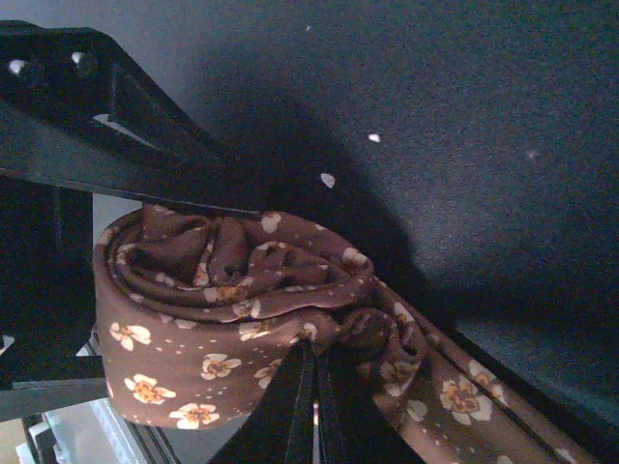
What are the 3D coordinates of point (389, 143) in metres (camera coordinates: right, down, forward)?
(0.018, -0.020, 0.083)

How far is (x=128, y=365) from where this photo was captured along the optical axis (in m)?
0.088

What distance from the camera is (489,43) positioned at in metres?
0.065

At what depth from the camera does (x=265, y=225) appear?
0.099 m

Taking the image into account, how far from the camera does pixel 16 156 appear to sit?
0.078 metres

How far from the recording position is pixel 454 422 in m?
0.081

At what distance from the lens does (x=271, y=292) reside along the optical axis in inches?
3.33

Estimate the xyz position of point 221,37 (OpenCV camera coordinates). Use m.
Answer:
(-0.025, -0.058, 0.112)

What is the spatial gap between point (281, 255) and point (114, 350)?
45 millimetres

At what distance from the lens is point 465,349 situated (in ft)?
0.270

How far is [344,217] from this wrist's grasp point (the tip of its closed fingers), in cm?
3.8

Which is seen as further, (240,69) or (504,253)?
(240,69)

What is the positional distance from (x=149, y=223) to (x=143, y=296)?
22 millimetres

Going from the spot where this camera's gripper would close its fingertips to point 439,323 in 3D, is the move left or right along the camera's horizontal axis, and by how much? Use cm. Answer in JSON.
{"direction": "right", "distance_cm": 2.8}

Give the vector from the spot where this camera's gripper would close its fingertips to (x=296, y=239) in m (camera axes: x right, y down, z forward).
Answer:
(-0.005, -0.032, 0.001)

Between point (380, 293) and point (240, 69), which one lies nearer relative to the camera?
point (380, 293)

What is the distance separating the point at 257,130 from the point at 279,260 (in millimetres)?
42

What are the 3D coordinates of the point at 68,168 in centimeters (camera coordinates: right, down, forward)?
(-5.2, -1.4, 8.3)

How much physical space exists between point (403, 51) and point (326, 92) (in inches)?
0.85

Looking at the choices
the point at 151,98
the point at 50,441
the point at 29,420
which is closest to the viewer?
the point at 151,98

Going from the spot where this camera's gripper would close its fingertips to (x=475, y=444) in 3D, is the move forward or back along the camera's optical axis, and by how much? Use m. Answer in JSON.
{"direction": "back", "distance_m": 0.018}

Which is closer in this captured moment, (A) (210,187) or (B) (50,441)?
(A) (210,187)

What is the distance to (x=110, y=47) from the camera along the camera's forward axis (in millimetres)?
111

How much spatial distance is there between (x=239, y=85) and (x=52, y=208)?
7.5cm

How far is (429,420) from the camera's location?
8.4 cm

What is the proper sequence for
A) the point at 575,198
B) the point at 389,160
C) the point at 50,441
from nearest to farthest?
1. the point at 575,198
2. the point at 389,160
3. the point at 50,441

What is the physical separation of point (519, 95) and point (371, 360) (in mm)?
59
